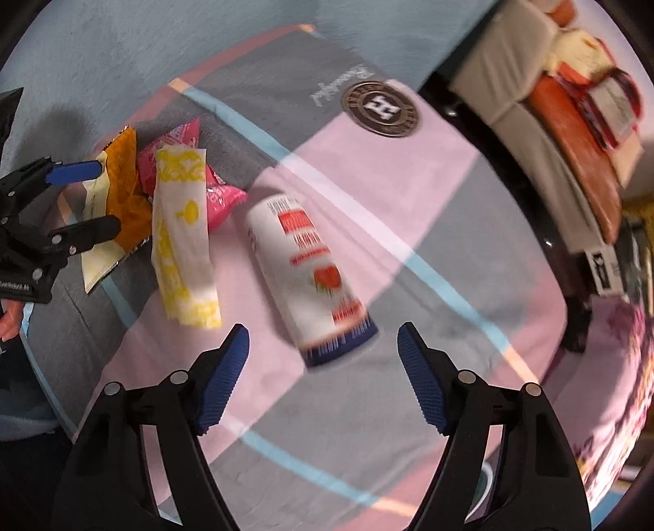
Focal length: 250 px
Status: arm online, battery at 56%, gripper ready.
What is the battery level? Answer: 56%
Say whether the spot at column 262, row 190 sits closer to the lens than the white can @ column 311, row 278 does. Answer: no
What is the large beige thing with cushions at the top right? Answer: a sofa
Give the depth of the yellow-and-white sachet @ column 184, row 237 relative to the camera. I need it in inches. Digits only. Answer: 5.9
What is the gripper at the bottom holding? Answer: It is holding nothing; its jaws are open and empty.
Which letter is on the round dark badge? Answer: H
